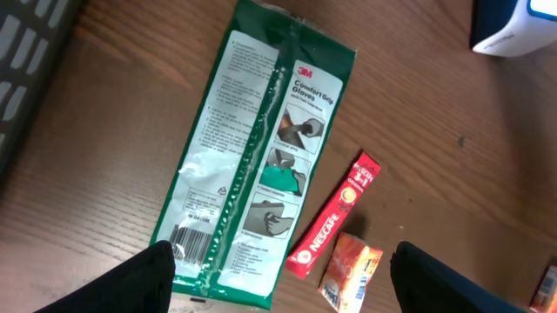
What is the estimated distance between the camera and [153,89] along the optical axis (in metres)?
0.266

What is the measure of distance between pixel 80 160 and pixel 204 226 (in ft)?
0.412

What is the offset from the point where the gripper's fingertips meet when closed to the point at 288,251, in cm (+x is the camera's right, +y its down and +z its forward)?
(0.9, 6.8, 20.9)

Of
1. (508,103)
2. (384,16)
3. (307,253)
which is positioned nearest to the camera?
(307,253)

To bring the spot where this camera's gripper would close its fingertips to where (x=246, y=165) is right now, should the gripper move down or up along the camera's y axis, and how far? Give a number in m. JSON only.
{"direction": "up", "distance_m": 0.025}

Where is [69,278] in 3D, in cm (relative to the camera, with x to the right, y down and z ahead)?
(-19.3, 11.1, 25.5)

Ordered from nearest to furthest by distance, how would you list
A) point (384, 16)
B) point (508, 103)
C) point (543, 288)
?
point (384, 16) < point (508, 103) < point (543, 288)

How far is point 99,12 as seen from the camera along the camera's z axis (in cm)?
25.0

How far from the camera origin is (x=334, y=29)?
315 millimetres

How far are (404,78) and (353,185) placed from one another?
0.483ft

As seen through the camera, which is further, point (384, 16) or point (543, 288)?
point (543, 288)

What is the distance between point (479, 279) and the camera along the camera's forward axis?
0.399 meters

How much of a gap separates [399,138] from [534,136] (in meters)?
0.241

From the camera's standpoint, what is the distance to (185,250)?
267 mm

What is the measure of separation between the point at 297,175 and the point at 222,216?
85mm

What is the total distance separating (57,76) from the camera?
0.243m

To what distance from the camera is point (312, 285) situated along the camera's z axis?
0.325 meters

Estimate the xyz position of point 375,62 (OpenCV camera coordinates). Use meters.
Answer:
(0.111, -0.112, 0.332)

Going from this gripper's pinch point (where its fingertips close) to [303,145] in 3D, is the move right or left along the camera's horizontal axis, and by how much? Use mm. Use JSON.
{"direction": "right", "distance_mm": 24}

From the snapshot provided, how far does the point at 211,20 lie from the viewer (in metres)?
0.277

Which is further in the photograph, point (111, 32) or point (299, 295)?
point (299, 295)

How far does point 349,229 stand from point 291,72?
190mm

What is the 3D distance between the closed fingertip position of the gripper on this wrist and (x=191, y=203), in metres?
0.193

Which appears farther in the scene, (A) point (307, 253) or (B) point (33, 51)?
(A) point (307, 253)

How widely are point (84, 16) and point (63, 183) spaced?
14.9cm

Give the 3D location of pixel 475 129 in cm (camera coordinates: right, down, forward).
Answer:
(26.5, -3.7, 38.1)

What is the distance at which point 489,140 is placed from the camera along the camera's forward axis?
0.390 metres
